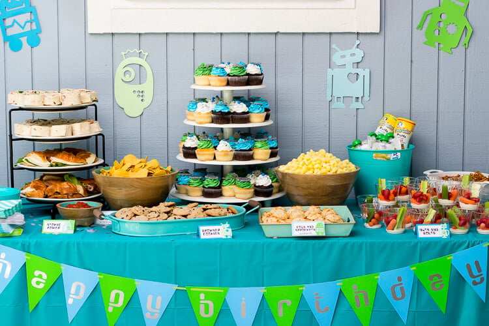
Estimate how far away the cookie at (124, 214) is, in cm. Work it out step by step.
Edge pixels: (114, 214), (134, 214)
Real span ≈ 10.0 cm
Span in the image = 134 − 114 = 20 px
Focal length ≈ 680 px
Distance = focal length × real span / span in the image = 680 × 10.0 / 20 = 340.0 cm
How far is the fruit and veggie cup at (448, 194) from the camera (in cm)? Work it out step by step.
Edge pixels: (447, 180), (447, 206)
Real span ≈ 12.8 cm
Span in the image = 206 − 180 = 26 px
Distance = focal length × real span / span in the image = 680 × 12.8 / 26 = 334.8 cm
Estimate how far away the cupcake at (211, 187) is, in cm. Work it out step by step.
Edge pixels: (211, 174), (211, 198)
Real span ≈ 13.2 cm
Span in the image = 198 − 174 = 24 px
Distance = focal length × real span / span in the image = 680 × 13.2 / 24 = 374.0 cm
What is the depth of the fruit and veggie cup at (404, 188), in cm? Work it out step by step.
Edge pixels: (405, 176), (405, 201)
Real span ≈ 12.6 cm
Span in the image = 201 − 176 = 25 px
Distance = focal length × real span / span in the image = 680 × 12.6 / 25 = 342.7 cm
